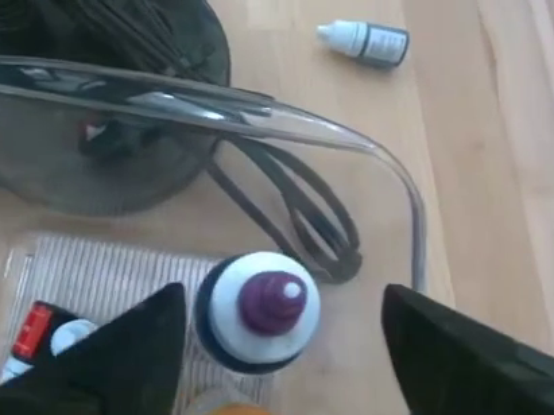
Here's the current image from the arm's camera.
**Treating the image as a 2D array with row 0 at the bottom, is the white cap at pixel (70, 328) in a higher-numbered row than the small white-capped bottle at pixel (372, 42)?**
No

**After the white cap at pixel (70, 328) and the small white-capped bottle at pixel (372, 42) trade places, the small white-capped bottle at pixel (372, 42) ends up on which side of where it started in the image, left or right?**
Left

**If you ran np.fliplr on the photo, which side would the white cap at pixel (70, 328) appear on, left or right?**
Right

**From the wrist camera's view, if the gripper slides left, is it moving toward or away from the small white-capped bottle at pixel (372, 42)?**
Away from

